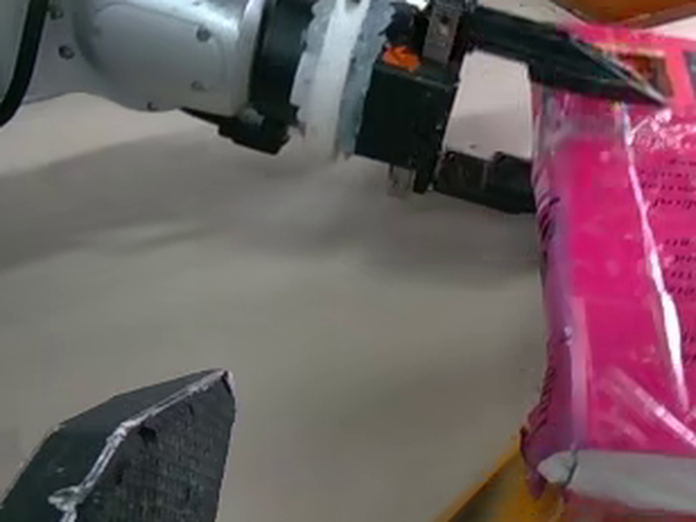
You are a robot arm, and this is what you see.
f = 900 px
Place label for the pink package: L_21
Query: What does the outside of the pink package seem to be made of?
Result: It seems to be made of shiny, flexible plastic.
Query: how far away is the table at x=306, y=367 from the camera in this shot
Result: 299 mm
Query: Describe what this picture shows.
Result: A silver robot arm with a black gripper reaches over a pale surface to a shiny pink package on the right, while a dark finger of another gripper shows at the lower left.
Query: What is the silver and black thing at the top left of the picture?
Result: It is a robot arm with a black gripper on its end.
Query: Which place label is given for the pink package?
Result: L_21
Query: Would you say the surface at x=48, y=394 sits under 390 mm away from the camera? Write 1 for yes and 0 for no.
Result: 1
